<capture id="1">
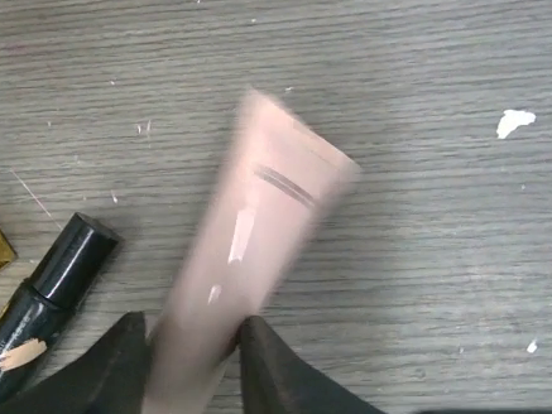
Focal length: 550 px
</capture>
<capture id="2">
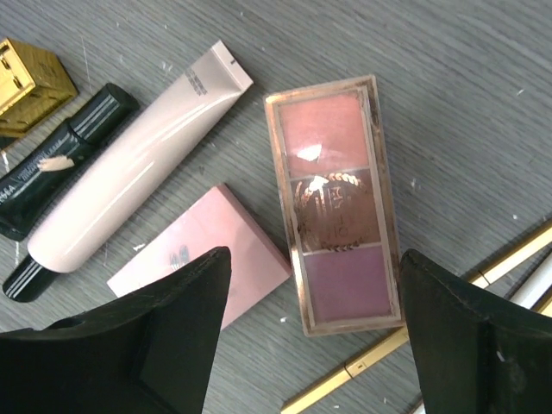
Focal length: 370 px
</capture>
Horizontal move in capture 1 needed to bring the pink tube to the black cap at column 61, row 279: left.
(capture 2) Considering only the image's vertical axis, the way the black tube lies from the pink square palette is down.
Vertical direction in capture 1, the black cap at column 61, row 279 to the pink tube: up.
